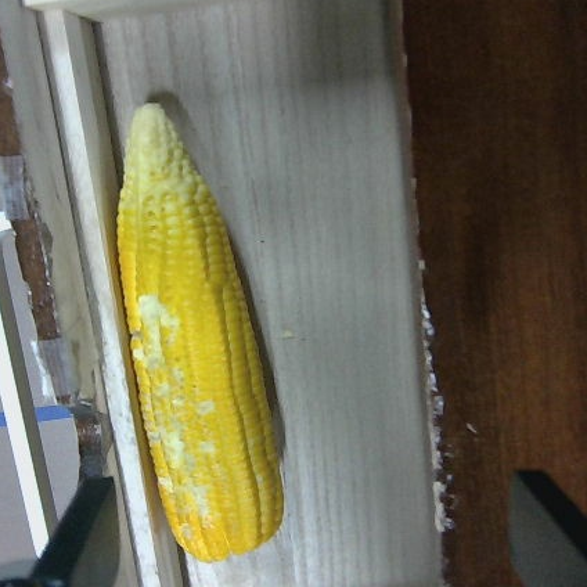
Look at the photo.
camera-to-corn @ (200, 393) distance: 25.7 cm
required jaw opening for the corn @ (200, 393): 5.0 cm
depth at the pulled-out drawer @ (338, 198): 29.2 cm
